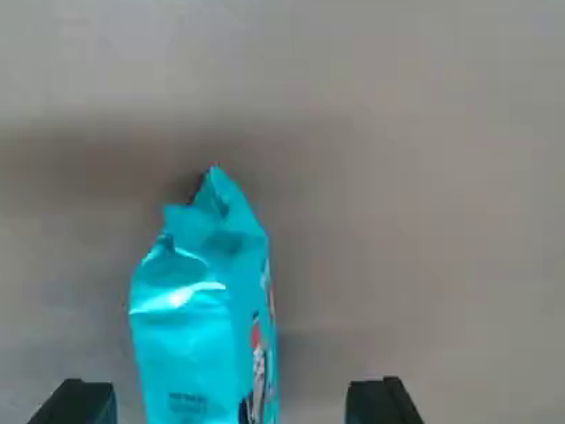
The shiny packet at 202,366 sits 151 millimetres from the camera.
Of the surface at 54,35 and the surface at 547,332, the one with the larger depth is the surface at 547,332.
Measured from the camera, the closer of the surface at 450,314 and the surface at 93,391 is the surface at 93,391.
